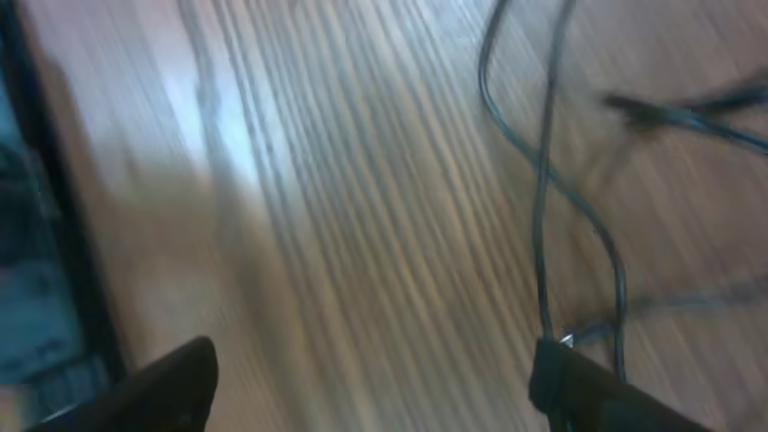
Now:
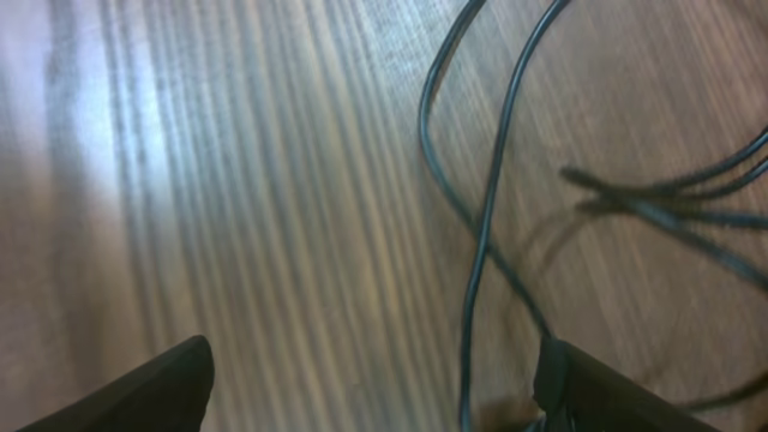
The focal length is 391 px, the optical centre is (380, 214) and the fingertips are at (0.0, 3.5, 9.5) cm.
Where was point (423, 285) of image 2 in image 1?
[498, 215]
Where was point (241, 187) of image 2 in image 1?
[344, 158]
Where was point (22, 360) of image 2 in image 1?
[207, 305]
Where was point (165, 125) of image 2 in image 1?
[282, 122]
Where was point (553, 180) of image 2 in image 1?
[601, 110]
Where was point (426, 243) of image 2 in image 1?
[496, 180]
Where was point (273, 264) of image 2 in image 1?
[376, 214]
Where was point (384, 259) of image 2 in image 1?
[463, 198]
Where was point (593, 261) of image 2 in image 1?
[648, 175]
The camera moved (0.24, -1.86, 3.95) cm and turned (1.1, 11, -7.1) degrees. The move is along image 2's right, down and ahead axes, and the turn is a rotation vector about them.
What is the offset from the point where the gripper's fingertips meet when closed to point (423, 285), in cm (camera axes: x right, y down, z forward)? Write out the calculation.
In image 1: (498, 215)
Lens distortion: small
Corrected for the turn = (498, 215) rotated by (-1.1, -11, 7.1) degrees = (418, 232)
Shift in y = 232 − 285 = -53 px
Pixels from centre = 232 − 214 = 18 px
Depth = (focal length × move down − pixels from centre × move ahead) / shift = (391 × (-1.86) − 18 × 3.95) / (-53) = (-727.26 − 71.1) / (-53) = -798.36 / (-53) = 15.1 cm
Right of the camera = (x − centre x) × depth / focal length = (423 − 380) × 15.1 / 391 = 1.7 cm
Down from the camera = (y − centre y) × depth / focal length = (285 − 214) × 15.1 / 391 = 2.7 cm
From the fingertips = (right, down, depth) − fingertips = (1.7, 2.7, 15.1) − (0.0, 3.5, 9.5) = (1.7, -0.8, 5.6) cm
Would closing now pinch that exact spot? no
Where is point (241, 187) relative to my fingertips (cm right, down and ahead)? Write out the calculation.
In image 1: (344, 158)
Lens distortion: small
Corrected for the turn = (344, 158) rotated by (-1.1, -11, 7.1) degrees = (273, 155)
Shift in x = 273 − 241 = 32 px
Pixels from centre = 273 − 380 = -107 px
Depth = (focal length × move right − pixels from centre × move ahead) / shift = (391 × 0.24 − (-107) × 3.95) / 32 = (93.84 − (-422.65)) / 32 = 516.49 / 32 = 16.1 cm
Right of the camera = (x − centre x) × depth / focal length = (241 − 380) × 16.1 / 391 = -5.7 cm
Down from the camera = (y − centre y) × depth / focal length = (187 − 214) × 16.1 / 391 = -1.1 cm
From the fingertips = (right, down, depth) − fingertips = (-5.7, -1.1, 16.1) − (0.0, 3.5, 9.5) = (-5.7, -4.6, 6.6) cm
Would closing now pinch that exact spot? no
